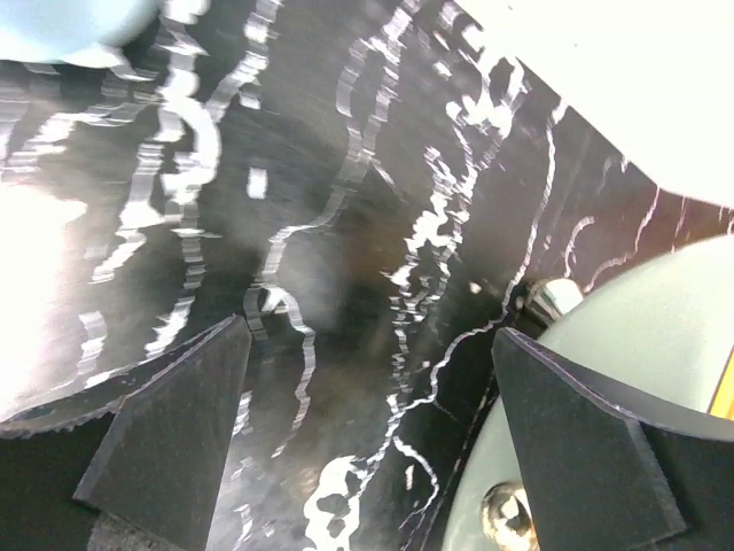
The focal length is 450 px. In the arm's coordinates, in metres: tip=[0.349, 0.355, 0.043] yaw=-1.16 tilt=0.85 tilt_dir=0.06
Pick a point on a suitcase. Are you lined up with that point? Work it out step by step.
Suitcase: at (69, 29)
Spot straight below the gripper: (339, 323)
Gap right in the picture ~ -0.079 m
Gap up in the picture ~ 0.085 m
Picture right, in the arm's axes = (cos(yaw), sin(yaw)) = (cos(-1.16), sin(-1.16)) = (0.399, -0.917)
Picture up, in the arm's axes = (-sin(yaw), cos(yaw)) = (0.917, 0.399)
Move = gap right * picture right + gap up * picture up = -0.079 * (0.399, -0.917) + 0.085 * (0.917, 0.399) = (0.046, 0.106) m
Goal = tip + move = (0.349, 0.355) + (0.046, 0.106) = (0.395, 0.461) m
Distance to move = sqrt(0.046**2 + 0.106**2) = 0.116 m
Lined up (within 0.02 m)? 0.116 >= 0.02, so no
